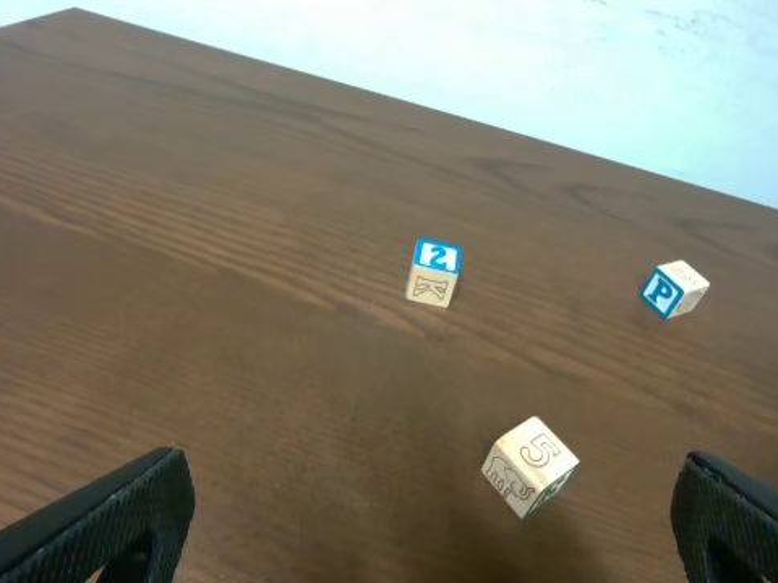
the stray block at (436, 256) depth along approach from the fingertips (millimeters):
240
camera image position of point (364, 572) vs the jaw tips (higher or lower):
lower
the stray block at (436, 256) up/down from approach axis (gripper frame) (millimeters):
down: 55
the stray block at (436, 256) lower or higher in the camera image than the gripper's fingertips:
higher
